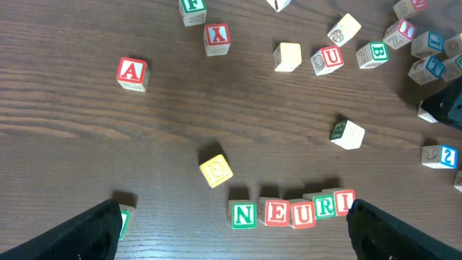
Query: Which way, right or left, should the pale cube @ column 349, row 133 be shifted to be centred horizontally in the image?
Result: Left
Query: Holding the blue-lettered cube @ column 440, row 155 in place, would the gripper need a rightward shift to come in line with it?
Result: Yes
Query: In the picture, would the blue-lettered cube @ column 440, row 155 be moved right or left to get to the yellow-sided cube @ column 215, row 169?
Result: Left
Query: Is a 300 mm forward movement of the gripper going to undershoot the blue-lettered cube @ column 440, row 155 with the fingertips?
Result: No
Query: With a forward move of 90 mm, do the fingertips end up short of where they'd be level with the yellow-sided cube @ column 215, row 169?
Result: Yes
